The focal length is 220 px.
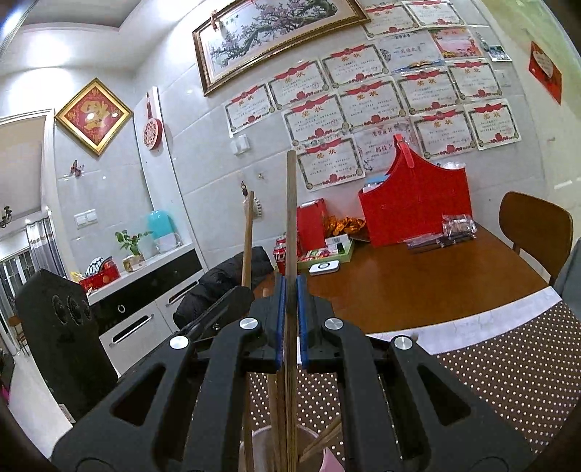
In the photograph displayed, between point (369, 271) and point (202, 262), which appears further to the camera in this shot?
point (202, 262)

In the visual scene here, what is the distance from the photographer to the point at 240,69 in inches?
37.56

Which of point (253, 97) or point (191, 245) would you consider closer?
point (253, 97)

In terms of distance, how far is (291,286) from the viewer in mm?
120

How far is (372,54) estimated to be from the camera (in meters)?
0.735

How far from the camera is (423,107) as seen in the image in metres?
0.731

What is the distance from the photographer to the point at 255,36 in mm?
874

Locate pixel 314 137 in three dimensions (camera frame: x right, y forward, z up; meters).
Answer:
(0.103, 0.951, 0.390)

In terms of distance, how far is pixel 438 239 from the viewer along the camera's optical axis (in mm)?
614

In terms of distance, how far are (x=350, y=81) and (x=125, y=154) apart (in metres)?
1.581

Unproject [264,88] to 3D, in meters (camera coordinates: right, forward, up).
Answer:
(-0.132, 0.964, 0.674)

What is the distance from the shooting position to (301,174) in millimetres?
1020

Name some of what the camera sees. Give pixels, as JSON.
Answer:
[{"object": "cup", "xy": [262, 441]}]

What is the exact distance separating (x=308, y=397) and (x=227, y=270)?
0.604 meters

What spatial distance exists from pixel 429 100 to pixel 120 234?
1737 millimetres

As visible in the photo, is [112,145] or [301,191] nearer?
[301,191]

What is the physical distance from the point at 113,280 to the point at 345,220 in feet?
3.969

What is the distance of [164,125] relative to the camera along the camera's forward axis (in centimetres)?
127.1
